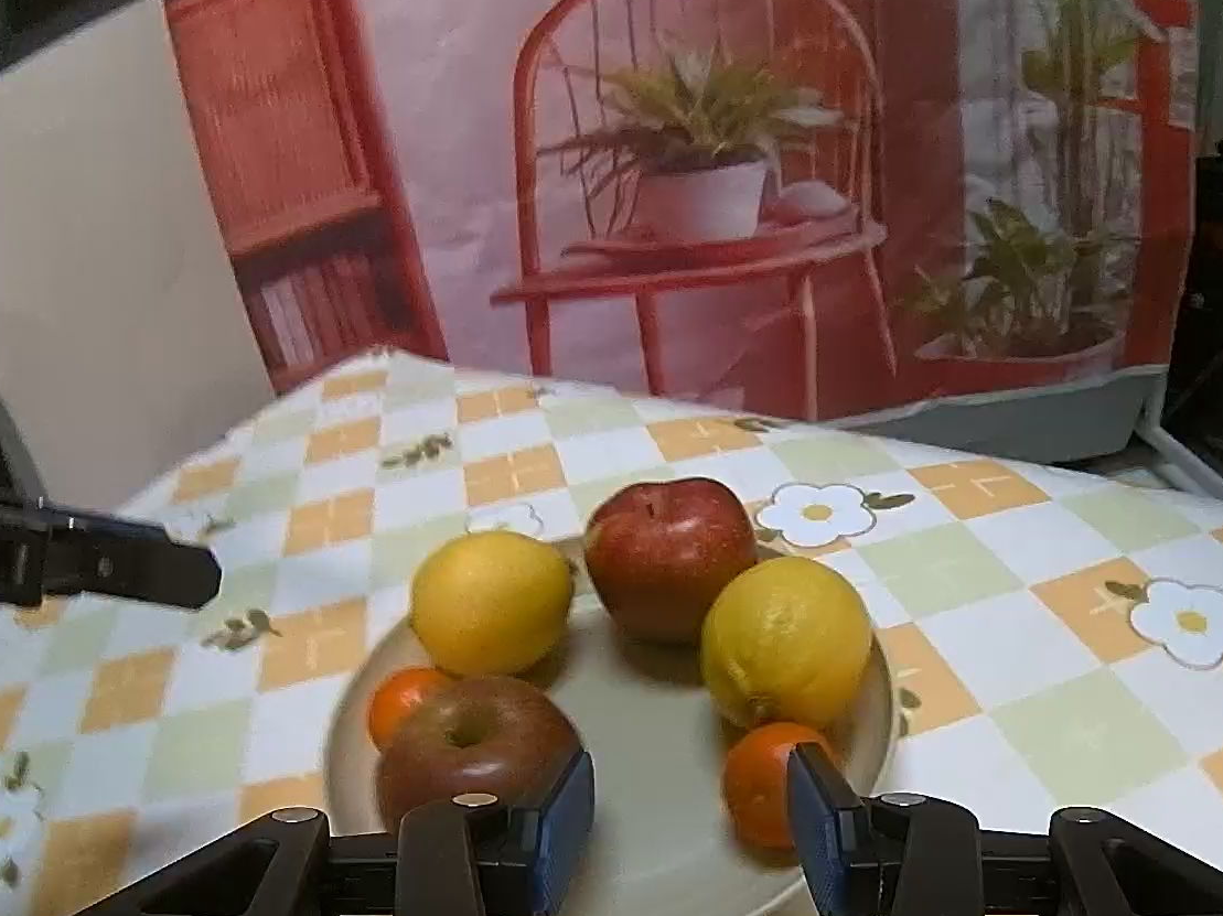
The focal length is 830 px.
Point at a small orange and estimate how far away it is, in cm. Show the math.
Position in the image: (755, 776)
Endpoints: (740, 838), (799, 724)
Size in pixels = √((799 - 740)² + (838 - 724)²) = 128 px
Physical size ≈ 3.8 cm
Depth = focal length × physical size / size in pixels = 830 × 3.8 / 128 = 24.6 cm
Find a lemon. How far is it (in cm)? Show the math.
Position in the image: (785, 633)
Endpoints: (700, 642), (871, 642)
Size in pixels = 871 - 700 = 171 px
Physical size ≈ 5.3 cm
Depth = focal length × physical size / size in pixels = 830 × 5.3 / 171 = 25.7 cm
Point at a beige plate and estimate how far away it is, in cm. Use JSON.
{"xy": [669, 881], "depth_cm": 23.5}
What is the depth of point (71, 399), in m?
1.022
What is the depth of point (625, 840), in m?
0.250
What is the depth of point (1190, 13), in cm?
76.1
